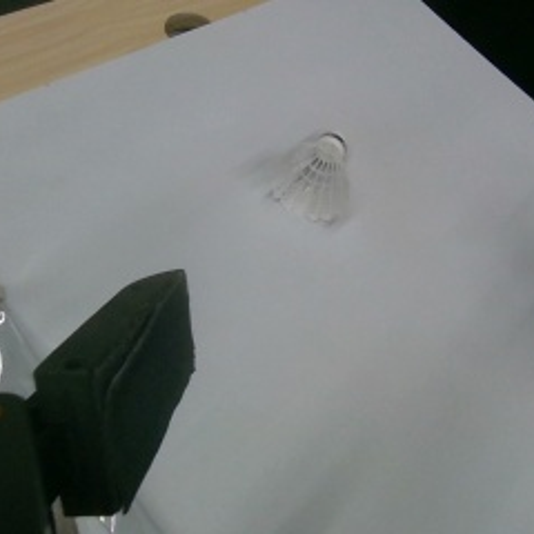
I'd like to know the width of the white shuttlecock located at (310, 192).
5.4 centimeters
